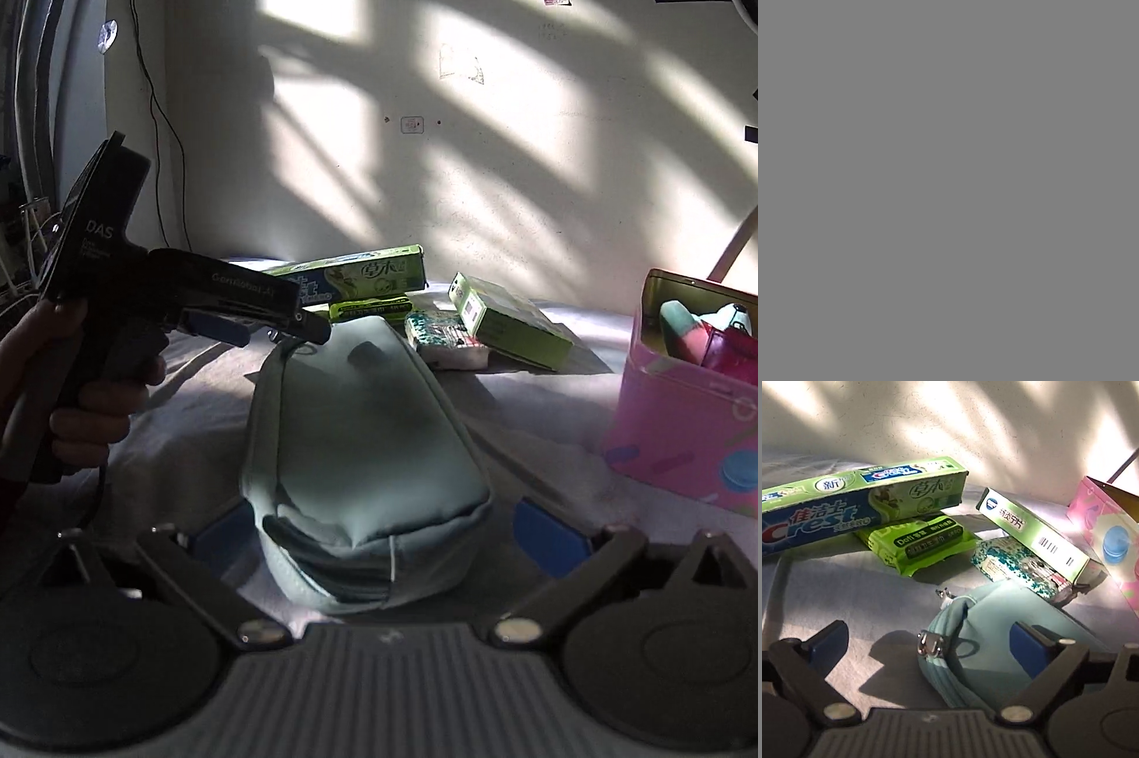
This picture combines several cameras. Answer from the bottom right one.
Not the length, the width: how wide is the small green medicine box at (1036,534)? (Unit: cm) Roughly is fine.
Around 3 cm.
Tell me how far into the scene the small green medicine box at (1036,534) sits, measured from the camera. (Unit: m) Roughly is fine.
Around 0.25 m.
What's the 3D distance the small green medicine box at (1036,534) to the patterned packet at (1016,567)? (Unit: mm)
Around 42 mm.
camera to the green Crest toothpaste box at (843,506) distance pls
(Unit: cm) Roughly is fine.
Around 21 cm.
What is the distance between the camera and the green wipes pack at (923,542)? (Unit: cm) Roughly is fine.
Around 23 cm.
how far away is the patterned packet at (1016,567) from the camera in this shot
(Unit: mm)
Around 229 mm.
